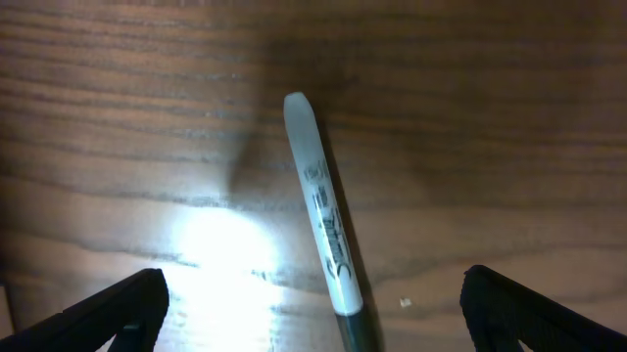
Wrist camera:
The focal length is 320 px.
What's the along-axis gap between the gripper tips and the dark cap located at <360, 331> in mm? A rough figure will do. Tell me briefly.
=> 23 mm in the pointing direction.
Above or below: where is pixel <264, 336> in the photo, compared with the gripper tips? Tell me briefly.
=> Pixel <264, 336> appears below the gripper tips in the photo.
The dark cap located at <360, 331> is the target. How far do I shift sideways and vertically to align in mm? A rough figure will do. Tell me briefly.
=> Shift 21 mm right and 46 mm down.
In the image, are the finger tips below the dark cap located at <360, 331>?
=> No.
